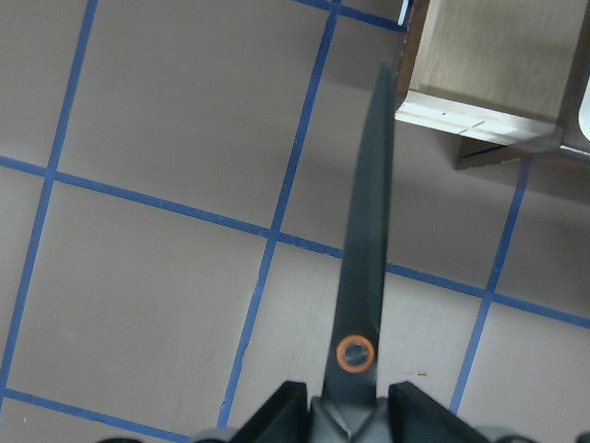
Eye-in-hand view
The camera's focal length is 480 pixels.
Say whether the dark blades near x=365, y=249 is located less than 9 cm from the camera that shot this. no
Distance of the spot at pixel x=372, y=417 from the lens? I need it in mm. approx. 137 mm
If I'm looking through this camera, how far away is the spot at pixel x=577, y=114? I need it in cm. approx. 28.2 cm
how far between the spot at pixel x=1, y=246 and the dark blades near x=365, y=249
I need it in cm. approx. 49.5 cm
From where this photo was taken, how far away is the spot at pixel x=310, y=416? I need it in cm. approx. 13.8 cm
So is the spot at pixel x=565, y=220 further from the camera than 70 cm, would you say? no
